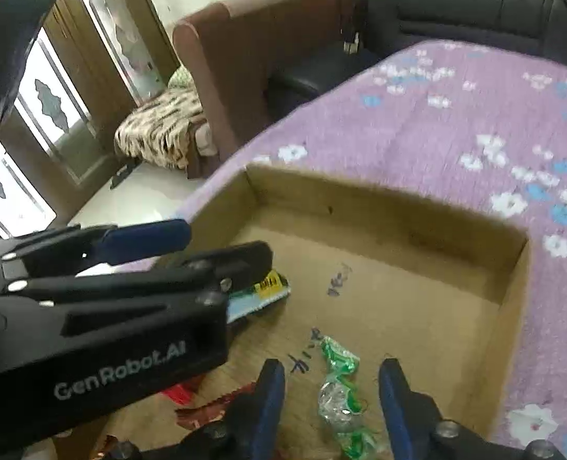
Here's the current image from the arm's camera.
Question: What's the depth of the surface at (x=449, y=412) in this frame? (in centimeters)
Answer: 11.7 centimeters

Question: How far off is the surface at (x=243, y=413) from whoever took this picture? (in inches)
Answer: 3.1 inches

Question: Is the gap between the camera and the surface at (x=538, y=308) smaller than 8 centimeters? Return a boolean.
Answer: false

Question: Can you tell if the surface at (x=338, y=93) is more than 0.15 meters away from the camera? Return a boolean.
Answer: true

